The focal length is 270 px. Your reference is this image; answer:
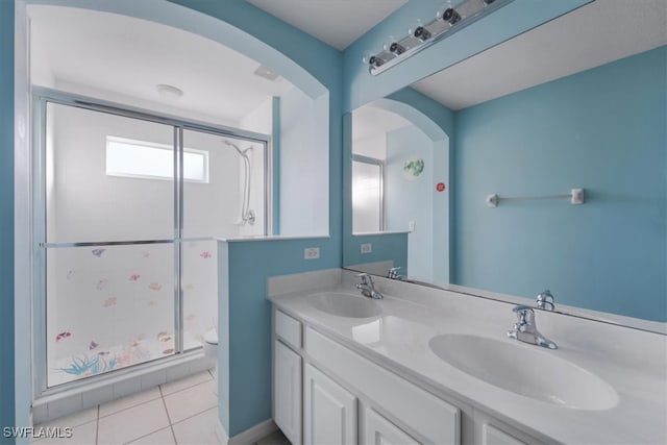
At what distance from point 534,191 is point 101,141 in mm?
2882

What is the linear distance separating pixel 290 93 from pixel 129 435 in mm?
2887

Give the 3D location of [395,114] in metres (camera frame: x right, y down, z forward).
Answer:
(0.39, -0.68, 1.67)

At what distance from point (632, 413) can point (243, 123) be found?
377cm

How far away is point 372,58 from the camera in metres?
1.61

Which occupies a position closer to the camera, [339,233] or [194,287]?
[339,233]

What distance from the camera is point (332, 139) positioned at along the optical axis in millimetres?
1901

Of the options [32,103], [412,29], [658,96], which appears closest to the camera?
[658,96]

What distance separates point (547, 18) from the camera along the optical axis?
1.02m

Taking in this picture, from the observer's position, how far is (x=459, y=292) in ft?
4.25

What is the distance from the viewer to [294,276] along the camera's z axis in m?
1.72

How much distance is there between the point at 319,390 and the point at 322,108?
1.76 m

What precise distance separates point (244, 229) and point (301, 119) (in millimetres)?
1342

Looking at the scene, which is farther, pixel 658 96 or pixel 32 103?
pixel 32 103

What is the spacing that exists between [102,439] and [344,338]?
1.72 metres

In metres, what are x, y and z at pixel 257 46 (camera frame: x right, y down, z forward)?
(-0.46, -1.08, 1.64)

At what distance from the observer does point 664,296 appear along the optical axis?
2.70 feet

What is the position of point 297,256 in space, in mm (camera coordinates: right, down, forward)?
(-234, 224, 1737)

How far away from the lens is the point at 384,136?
1780 millimetres

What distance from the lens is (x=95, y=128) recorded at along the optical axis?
2.06 metres

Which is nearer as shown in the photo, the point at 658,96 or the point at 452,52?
the point at 658,96

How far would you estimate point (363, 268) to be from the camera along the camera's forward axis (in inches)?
74.4

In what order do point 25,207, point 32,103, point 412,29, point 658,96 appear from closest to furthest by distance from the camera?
point 658,96 → point 25,207 → point 412,29 → point 32,103
